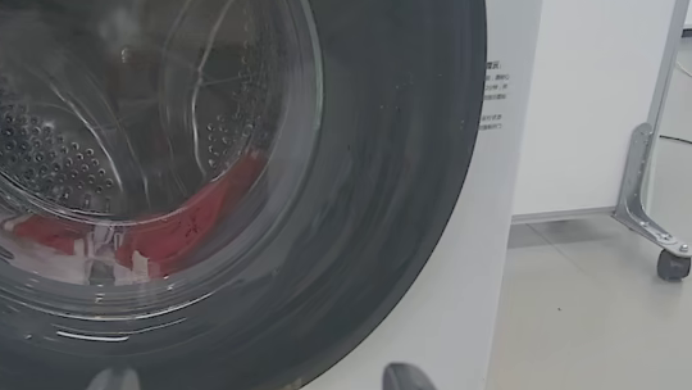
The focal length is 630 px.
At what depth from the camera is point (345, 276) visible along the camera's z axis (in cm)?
41.1

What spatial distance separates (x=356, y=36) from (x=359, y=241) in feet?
0.395

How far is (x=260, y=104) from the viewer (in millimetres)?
425

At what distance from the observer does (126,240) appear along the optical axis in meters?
0.449

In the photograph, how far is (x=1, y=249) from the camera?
408 mm

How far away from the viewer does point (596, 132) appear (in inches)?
46.05

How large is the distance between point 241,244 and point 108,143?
4.61 inches

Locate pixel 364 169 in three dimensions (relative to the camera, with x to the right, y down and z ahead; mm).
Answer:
(11, -15, 402)

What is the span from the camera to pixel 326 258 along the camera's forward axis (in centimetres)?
41.3

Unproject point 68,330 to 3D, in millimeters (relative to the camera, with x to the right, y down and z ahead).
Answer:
(-191, 91, 406)

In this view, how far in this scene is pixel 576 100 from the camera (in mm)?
1137

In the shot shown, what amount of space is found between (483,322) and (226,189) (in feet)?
0.724

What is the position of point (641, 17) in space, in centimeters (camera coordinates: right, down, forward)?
(45.6, -27.0, 111.9)

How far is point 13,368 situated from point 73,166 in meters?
0.148

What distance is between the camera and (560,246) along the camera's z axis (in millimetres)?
1223

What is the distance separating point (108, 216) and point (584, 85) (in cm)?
89.8

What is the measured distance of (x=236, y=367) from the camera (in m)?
0.407

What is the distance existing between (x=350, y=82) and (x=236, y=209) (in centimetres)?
12.4
